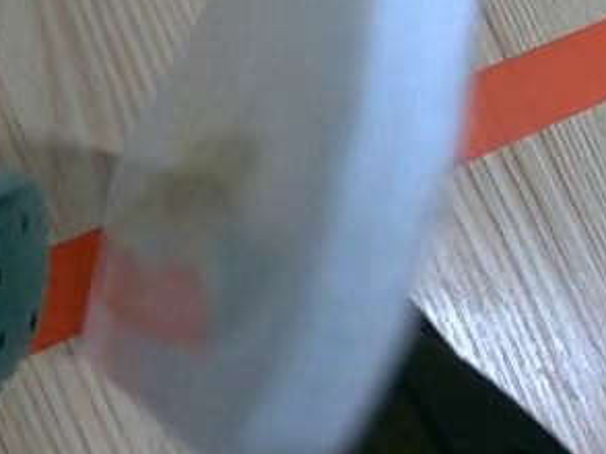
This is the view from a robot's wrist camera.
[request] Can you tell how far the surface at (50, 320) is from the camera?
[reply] around 17.4 cm
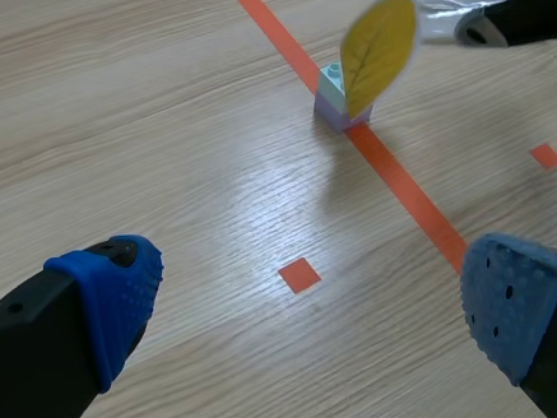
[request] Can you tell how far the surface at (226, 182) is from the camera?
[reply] around 35.1 cm
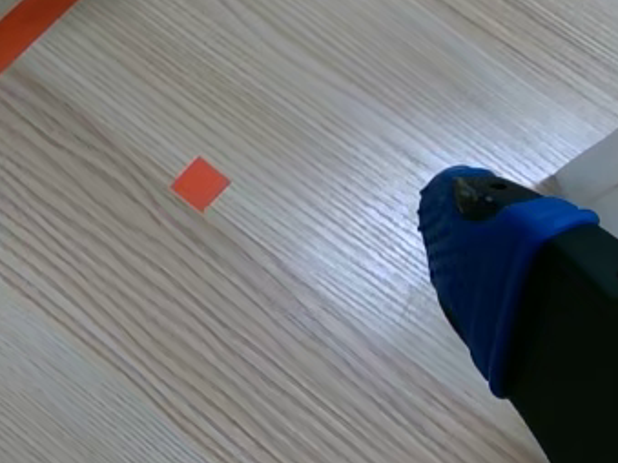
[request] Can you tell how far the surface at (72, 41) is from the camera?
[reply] around 33.3 cm
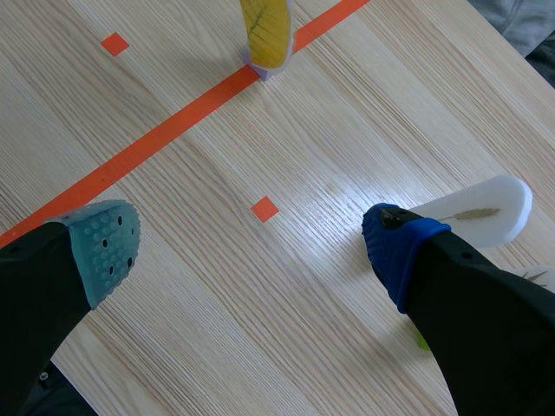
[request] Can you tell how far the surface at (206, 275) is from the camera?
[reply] around 30.1 cm
